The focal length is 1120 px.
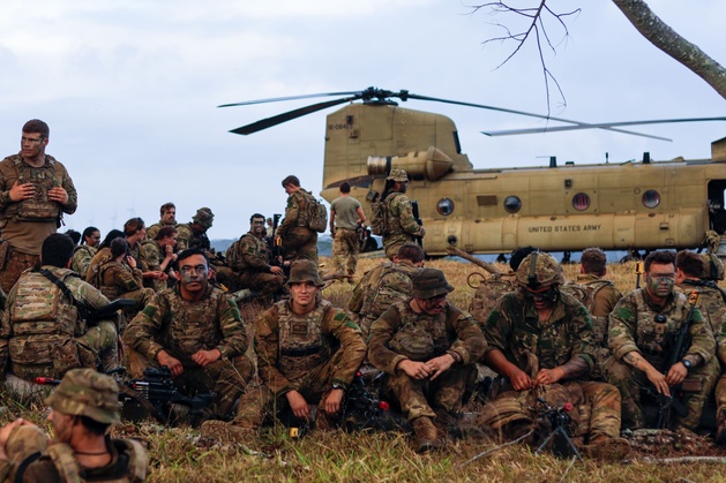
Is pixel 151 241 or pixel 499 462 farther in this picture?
pixel 151 241

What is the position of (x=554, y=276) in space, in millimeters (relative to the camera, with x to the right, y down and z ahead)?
(1539, 279, 9132)

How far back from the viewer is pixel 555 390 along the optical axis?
8934 millimetres

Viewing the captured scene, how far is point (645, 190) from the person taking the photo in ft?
84.3

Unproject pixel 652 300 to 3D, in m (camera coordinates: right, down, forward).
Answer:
(2.43, 0.49, 9.56)

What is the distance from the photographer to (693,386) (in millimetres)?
9256

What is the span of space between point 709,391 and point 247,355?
378 centimetres

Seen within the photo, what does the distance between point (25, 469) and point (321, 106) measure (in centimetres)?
1545

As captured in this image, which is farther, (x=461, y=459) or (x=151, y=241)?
(x=151, y=241)

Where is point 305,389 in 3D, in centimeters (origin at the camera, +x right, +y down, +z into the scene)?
(-46, 119, 901)

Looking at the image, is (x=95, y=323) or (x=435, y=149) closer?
(x=95, y=323)

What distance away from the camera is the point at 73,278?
9.62 m

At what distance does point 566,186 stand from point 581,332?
57.5ft

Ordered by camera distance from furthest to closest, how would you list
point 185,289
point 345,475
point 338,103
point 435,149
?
point 435,149 > point 338,103 > point 185,289 > point 345,475

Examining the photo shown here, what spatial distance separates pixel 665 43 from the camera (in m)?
7.88

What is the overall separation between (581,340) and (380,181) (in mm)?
17351

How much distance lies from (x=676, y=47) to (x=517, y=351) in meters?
2.87

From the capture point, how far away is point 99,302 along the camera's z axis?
381 inches

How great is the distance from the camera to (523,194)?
26.7 metres

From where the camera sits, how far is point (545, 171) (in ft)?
88.3

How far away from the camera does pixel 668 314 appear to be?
9549mm

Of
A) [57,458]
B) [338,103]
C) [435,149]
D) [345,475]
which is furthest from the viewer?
[435,149]

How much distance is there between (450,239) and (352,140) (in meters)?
3.43
